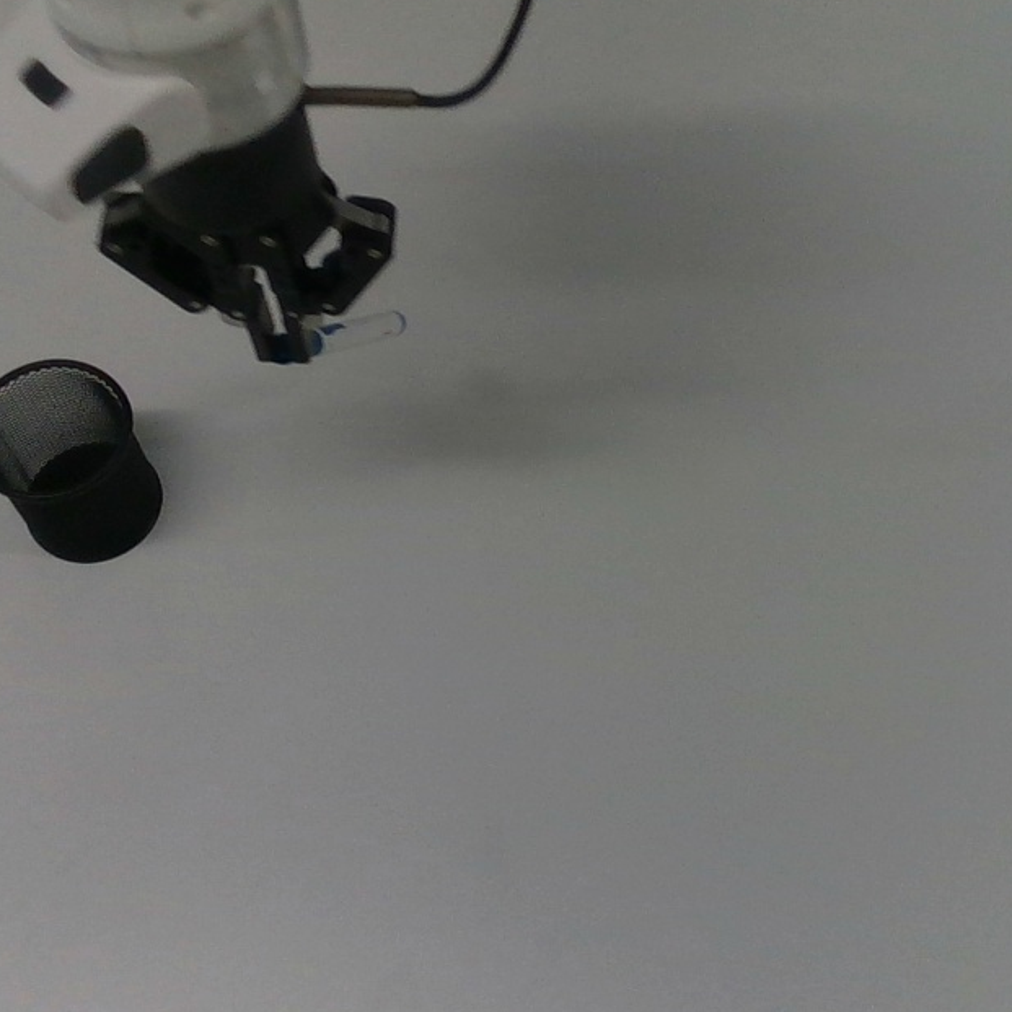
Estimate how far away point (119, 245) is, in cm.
63.6
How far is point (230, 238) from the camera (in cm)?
63.1
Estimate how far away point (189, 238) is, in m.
0.632
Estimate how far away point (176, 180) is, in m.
0.563
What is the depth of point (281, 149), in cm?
56.8
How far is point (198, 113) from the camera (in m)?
0.519
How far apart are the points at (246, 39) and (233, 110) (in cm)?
2.9
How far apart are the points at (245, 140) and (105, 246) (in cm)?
11.7
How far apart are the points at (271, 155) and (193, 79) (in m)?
0.062
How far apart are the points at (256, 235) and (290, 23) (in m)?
0.113
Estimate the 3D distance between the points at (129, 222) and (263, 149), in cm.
10.6
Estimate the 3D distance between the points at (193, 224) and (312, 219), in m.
0.055
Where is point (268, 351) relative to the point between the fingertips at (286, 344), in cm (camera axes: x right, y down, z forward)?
-0.7, 0.4, -0.8
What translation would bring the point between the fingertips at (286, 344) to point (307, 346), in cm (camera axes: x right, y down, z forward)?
1.3, 0.2, -1.2
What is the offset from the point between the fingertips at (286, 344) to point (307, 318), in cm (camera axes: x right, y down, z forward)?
1.6, -0.9, -3.2
